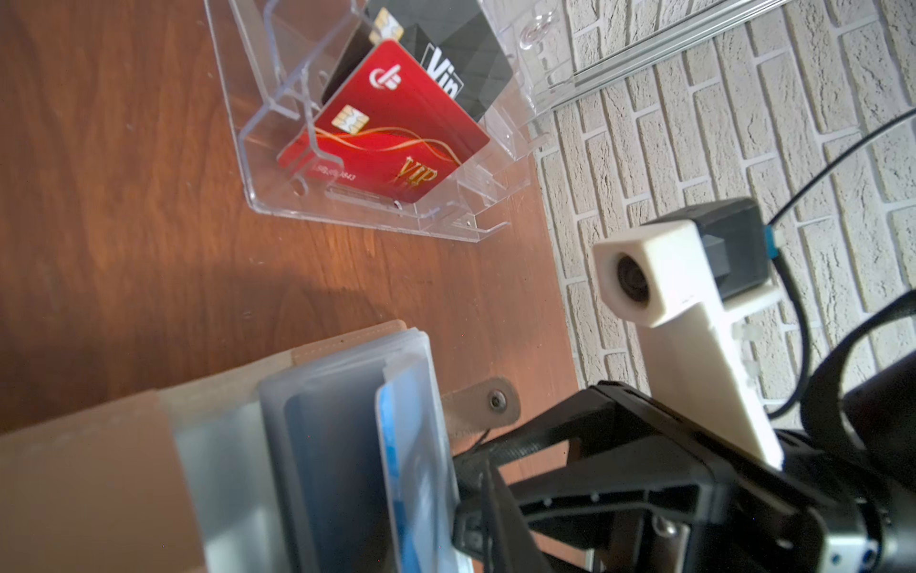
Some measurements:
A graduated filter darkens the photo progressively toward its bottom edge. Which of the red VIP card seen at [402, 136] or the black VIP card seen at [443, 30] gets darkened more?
the red VIP card
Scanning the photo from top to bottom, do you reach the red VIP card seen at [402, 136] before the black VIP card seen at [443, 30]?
no
